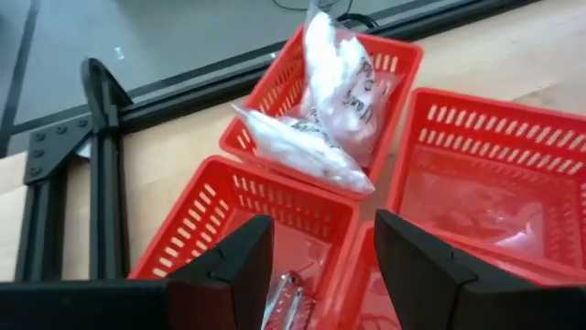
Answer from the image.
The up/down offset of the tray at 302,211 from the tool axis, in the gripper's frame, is 44 millimeters down.
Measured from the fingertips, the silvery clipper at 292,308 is 117 millimeters away.
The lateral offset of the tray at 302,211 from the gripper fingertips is 5 millimeters left.
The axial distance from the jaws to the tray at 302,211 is 89 millimeters.
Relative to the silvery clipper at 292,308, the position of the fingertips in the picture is higher.
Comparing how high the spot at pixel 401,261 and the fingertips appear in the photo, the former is lower.
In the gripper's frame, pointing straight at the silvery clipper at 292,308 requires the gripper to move down.
